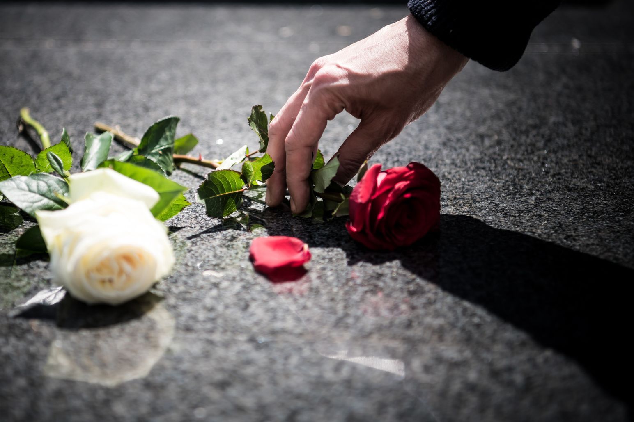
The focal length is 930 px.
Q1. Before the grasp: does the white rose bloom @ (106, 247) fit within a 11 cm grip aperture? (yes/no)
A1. Yes

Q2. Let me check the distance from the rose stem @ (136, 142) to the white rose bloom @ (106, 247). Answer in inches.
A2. About 11.6 in

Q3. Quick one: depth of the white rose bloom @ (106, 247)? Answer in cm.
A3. About 55.9 cm

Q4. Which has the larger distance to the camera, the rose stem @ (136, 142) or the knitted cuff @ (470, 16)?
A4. The rose stem

